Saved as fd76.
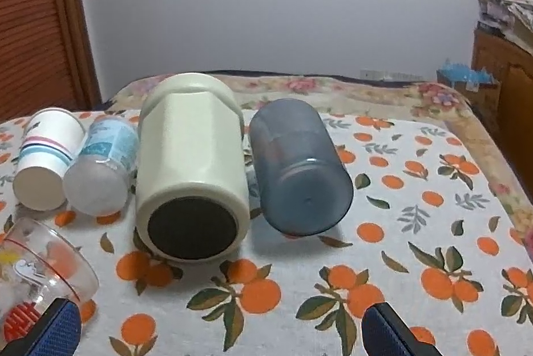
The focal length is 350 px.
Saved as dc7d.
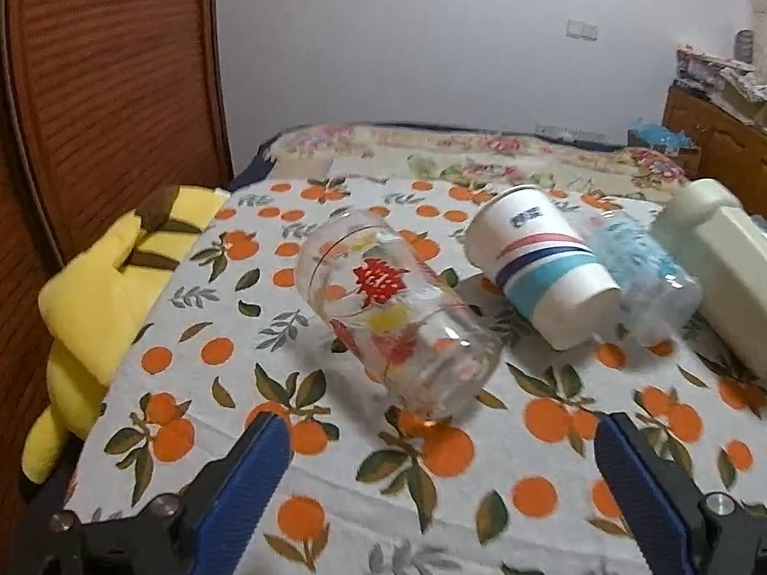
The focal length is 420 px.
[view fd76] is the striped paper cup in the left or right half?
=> left
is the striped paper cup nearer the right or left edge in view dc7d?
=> right
